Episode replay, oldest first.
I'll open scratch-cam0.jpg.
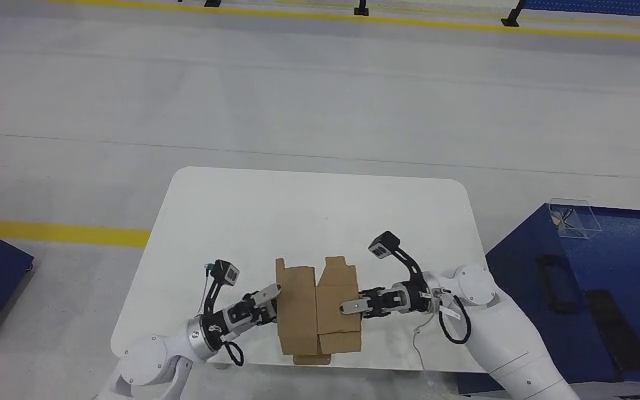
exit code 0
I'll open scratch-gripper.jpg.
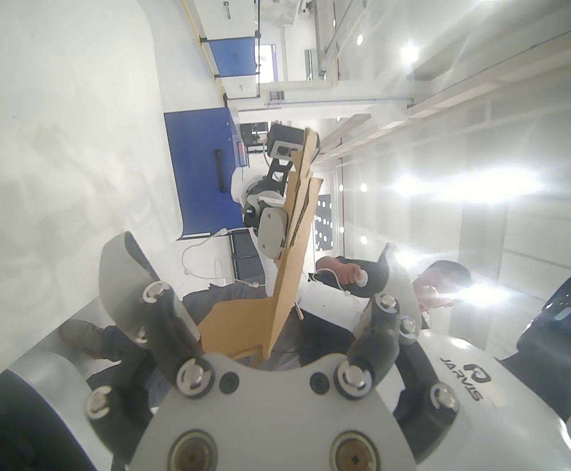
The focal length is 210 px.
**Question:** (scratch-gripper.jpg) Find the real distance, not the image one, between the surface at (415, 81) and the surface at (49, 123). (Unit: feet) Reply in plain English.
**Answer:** Going straight from the surface at (415, 81) to the surface at (49, 123) covers 21.2 ft.

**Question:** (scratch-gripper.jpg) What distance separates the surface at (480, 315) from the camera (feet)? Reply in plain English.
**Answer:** From the lens, the surface at (480, 315) is about 12.0 ft away.

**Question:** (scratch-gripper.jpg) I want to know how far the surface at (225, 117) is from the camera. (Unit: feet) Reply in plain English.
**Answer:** The distance from the camera to the surface at (225, 117) is 2.3 ft.

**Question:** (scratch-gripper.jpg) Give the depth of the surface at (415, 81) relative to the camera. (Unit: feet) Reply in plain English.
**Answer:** The distance between the camera and the surface at (415, 81) comes out to 15.0 ft.

